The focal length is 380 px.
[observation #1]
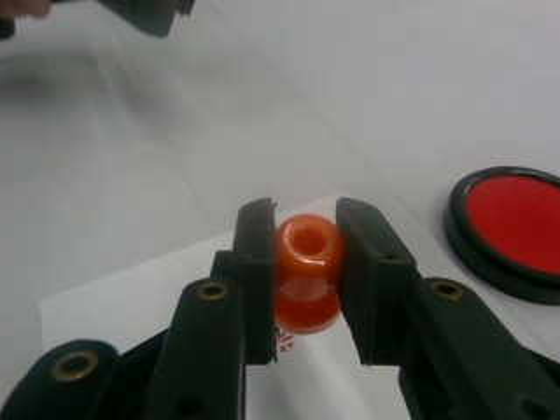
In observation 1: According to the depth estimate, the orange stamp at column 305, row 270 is 0.09 metres from the camera.
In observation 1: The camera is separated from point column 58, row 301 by 0.16 metres.
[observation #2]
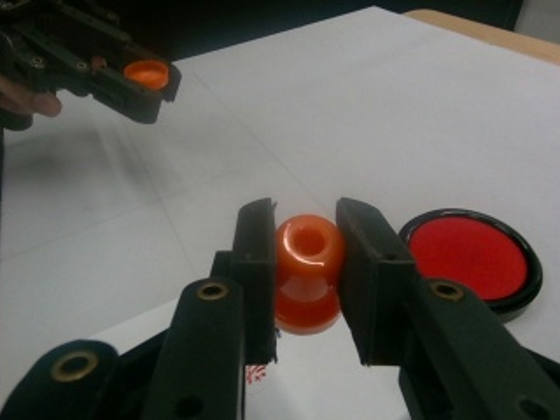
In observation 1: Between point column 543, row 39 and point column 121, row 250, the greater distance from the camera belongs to point column 543, row 39.
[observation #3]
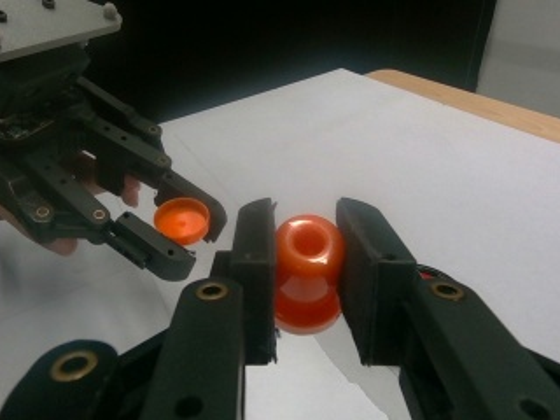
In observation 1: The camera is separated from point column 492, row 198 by 0.17 metres.
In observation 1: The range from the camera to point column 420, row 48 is 0.30 metres.
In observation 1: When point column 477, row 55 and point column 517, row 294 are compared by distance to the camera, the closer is point column 517, row 294.
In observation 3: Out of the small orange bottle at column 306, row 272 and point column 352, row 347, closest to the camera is the small orange bottle at column 306, row 272.
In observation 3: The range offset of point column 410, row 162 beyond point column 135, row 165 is 0.17 metres.
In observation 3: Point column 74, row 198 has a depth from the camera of 0.17 metres.
